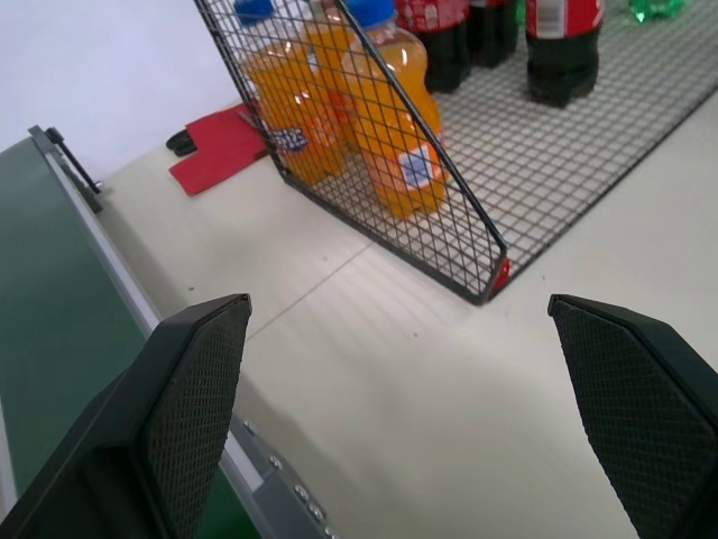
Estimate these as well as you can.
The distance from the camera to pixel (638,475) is 3in.
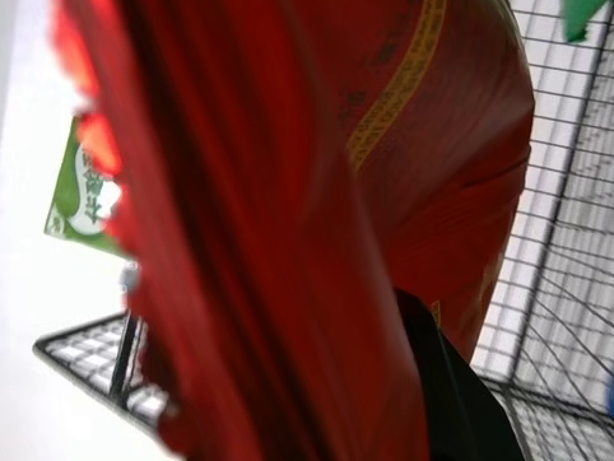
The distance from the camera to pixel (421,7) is 3in.
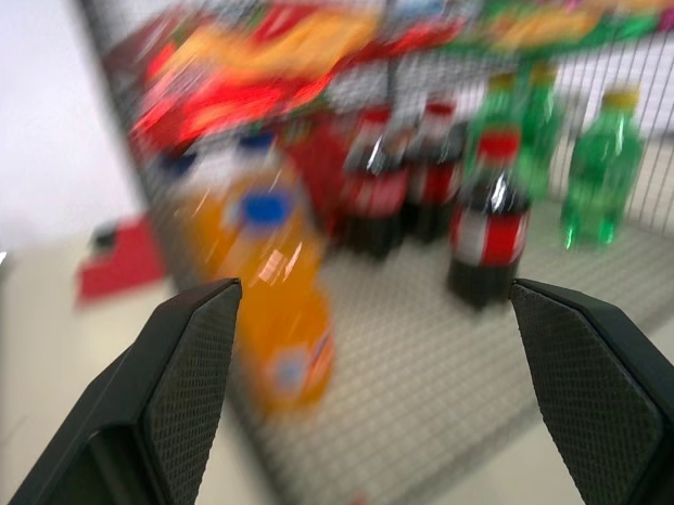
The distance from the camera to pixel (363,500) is 9in.
